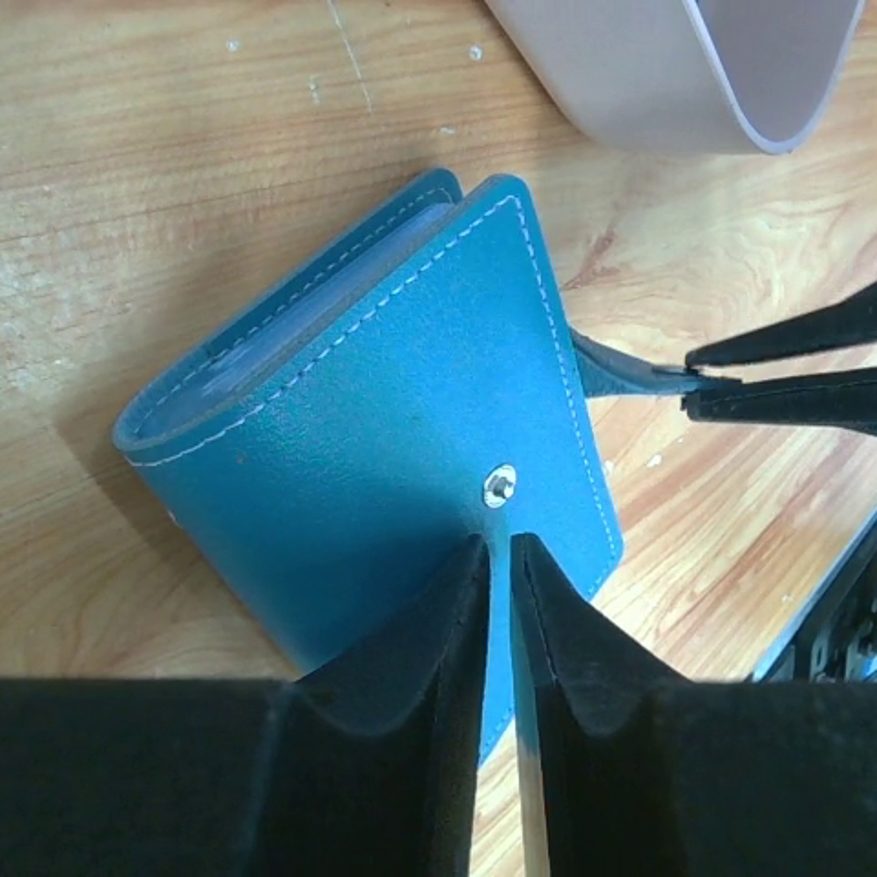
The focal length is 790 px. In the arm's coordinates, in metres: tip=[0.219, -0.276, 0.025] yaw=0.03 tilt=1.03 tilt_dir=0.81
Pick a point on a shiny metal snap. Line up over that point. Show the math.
Shiny metal snap: pixel (497, 483)
Where the gripper would land: (415, 520)
Error right in the picture ≈ -0.003 m
Error up in the picture ≈ 0.013 m
Picture right, in the arm's axes = (cos(yaw), sin(yaw)) = (cos(0.03), sin(0.03)) = (1.000, 0.030)
Picture up, in the arm's axes = (-sin(yaw), cos(yaw)) = (-0.030, 1.000)
Move = error right × picture right + error up × picture up = -0.003 × (1.000, 0.030) + 0.013 × (-0.030, 1.000) = (-0.003, 0.013) m
Goal = tip + move = (0.219, -0.276) + (-0.003, 0.013) = (0.216, -0.263) m
Length of the move = √((-0.003)² + 0.013²) = 0.013 m
Lined up already (within 0.02 m)? 0.013 < 0.02, so yes
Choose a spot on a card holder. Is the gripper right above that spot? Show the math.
Card holder: pixel (368, 430)
Where the gripper would land: (415, 520)
Error right in the picture ≈ -0.032 m
Error up in the picture ≈ 0.027 m
Picture right, in the arm's axes = (cos(yaw), sin(yaw)) = (cos(0.03), sin(0.03)) = (1.000, 0.030)
Picture up, in the arm's axes = (-sin(yaw), cos(yaw)) = (-0.030, 1.000)
Move = error right × picture right + error up × picture up = -0.032 × (1.000, 0.030) + 0.027 × (-0.030, 1.000) = (-0.033, 0.026) m
Goal = tip + move = (0.219, -0.276) + (-0.033, 0.026) = (0.186, -0.250) m
Length of the move = √((-0.033)² + 0.026²) = 0.042 m
Lined up (within 0.02 m)? 0.042 ≥ 0.02, so no
